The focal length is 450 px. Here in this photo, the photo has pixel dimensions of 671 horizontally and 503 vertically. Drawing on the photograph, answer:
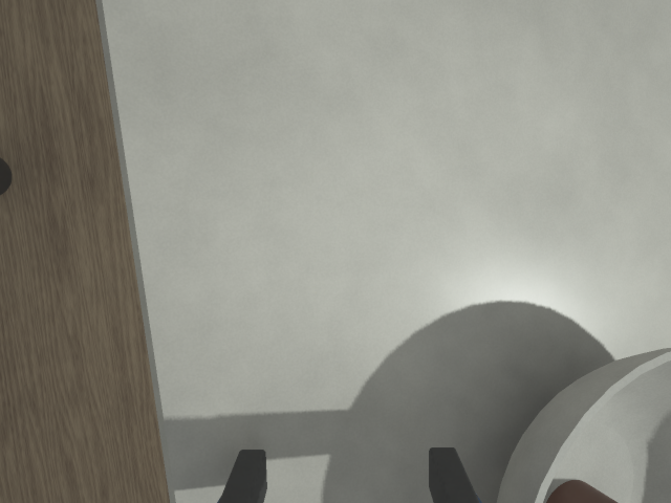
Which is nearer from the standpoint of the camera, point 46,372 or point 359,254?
point 359,254

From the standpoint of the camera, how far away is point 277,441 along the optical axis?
15.7 cm

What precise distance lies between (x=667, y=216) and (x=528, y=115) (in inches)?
3.54

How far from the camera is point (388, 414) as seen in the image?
0.170 m

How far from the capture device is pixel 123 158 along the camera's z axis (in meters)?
0.139

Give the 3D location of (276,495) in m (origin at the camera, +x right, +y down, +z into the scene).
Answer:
(-0.021, 0.085, 0.157)

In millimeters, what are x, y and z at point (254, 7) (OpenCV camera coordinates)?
(-27, -81, 149)

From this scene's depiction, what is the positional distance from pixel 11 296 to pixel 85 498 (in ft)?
1.503

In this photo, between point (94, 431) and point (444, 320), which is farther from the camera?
point (94, 431)

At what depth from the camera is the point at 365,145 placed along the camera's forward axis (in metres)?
0.163

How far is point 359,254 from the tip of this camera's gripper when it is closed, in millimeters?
73

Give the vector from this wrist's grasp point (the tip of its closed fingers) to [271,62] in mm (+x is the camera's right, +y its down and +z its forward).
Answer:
(-26, -136, 4)

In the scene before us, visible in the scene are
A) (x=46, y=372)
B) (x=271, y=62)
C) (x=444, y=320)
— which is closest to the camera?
(x=271, y=62)

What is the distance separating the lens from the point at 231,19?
0.147 metres

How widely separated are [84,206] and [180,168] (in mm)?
933

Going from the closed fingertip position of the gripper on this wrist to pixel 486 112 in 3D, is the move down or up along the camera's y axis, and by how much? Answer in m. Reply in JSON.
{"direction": "up", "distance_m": 0.127}

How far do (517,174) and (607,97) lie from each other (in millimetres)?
59

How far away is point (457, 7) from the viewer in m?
0.173

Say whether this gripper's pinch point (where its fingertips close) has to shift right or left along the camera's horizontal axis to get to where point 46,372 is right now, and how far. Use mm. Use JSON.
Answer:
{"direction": "left", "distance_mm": 603}

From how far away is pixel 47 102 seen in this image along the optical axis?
0.916m

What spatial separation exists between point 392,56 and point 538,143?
7.2 centimetres

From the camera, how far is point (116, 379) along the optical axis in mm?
973

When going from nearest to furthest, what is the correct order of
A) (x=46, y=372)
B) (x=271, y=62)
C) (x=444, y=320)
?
(x=271, y=62) < (x=444, y=320) < (x=46, y=372)

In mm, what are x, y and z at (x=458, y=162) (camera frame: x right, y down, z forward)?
(48, -35, 176)

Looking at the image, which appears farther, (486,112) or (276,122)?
(486,112)

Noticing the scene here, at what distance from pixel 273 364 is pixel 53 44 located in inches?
41.26

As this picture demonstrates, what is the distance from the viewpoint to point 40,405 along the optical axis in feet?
3.050
